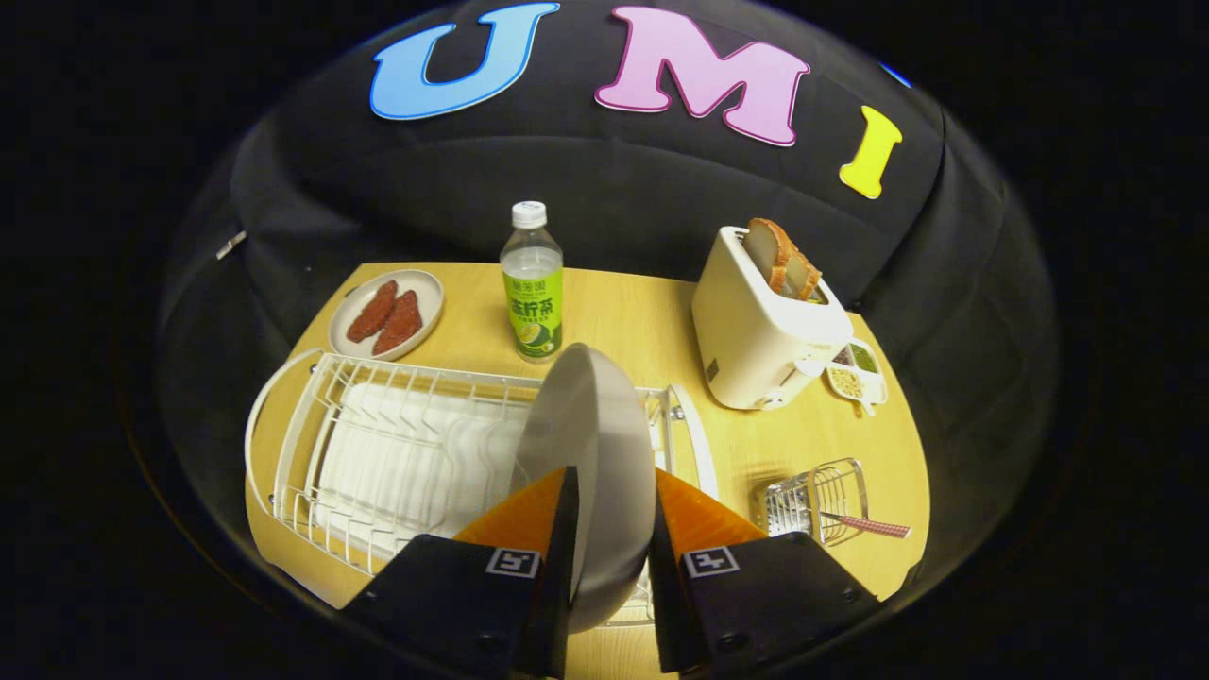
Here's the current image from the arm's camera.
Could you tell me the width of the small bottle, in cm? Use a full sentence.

The small bottle is roughly 5.5 centimetres across.

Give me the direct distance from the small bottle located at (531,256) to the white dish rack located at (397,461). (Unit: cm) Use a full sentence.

The small bottle located at (531,256) and the white dish rack located at (397,461) are 27.5 centimetres apart.

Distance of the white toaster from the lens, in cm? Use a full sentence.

The distance from the camera to the white toaster is 26.0 centimetres.

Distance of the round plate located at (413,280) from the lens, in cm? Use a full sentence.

The z-distance from the camera to the round plate located at (413,280) is 41.3 centimetres.

